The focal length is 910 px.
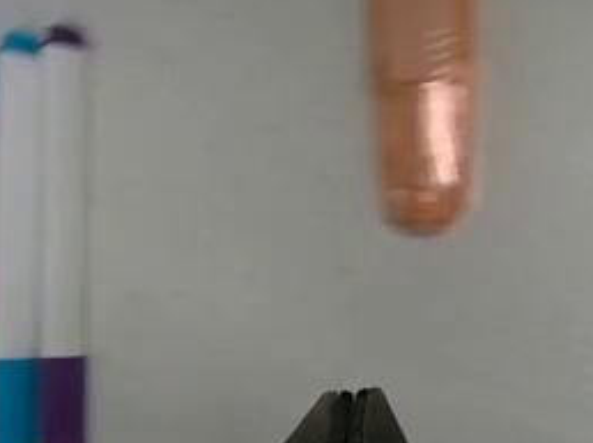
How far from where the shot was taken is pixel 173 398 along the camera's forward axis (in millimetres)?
253

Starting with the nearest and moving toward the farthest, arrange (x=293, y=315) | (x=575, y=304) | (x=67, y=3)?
(x=575, y=304) → (x=293, y=315) → (x=67, y=3)

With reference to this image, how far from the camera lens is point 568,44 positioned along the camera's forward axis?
0.756 feet

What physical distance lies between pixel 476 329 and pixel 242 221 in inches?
2.76

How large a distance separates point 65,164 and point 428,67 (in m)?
0.109

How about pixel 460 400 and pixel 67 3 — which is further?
pixel 67 3

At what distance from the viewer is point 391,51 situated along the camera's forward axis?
233 mm

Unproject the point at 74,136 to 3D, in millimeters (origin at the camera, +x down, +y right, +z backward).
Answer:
(-24, -62, -269)

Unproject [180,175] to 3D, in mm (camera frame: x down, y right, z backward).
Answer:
(-12, -32, -258)

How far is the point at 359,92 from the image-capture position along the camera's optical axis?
9.67 inches

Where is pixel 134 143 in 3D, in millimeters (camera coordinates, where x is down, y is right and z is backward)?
(-21, -45, -263)

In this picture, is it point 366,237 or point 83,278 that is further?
point 83,278

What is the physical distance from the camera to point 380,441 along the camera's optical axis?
0.114 m

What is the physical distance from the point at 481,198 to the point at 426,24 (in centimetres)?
4.6

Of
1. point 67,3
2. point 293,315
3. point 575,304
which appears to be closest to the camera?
point 575,304

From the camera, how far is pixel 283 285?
0.247 m

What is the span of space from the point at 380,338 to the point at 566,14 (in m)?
0.096

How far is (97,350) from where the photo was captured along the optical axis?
0.261 metres

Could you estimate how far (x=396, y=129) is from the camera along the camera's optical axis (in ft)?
0.766

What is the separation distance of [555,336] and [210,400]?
95mm

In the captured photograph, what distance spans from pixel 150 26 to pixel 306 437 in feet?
0.569

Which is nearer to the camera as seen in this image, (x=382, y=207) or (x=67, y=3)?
(x=382, y=207)

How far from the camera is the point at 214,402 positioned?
0.819ft
